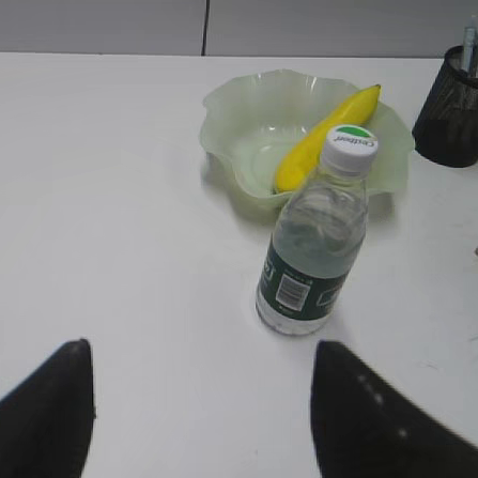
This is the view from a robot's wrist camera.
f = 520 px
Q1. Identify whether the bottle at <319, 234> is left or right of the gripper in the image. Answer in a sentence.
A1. The side of the gripper that the bottle at <319, 234> is on is the right.

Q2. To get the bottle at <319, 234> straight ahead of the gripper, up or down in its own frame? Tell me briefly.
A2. Move the gripper down.

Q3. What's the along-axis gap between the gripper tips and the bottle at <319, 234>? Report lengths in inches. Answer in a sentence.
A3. In the gripper's forward direction, the gap from the tips to the bottle at <319, 234> measures 8.5 inches.

